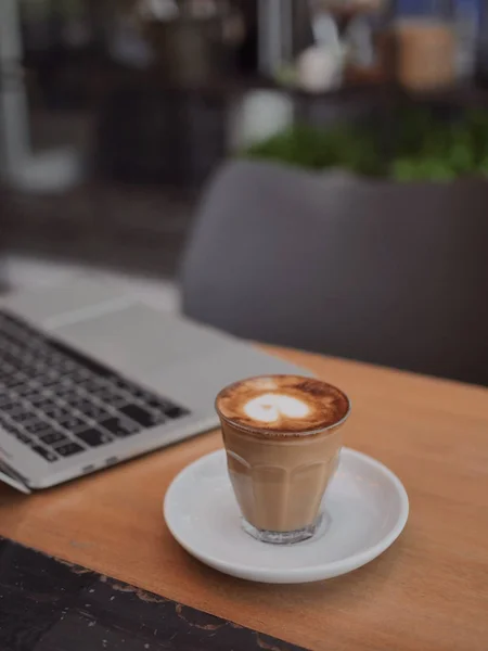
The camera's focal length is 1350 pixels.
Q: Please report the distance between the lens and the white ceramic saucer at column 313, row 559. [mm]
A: About 787 mm
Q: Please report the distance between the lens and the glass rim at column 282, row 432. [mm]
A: About 782 mm
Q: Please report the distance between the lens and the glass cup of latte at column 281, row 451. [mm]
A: About 787 mm
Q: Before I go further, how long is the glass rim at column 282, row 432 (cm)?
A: About 7.7 cm
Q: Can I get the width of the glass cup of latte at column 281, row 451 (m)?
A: About 0.066 m
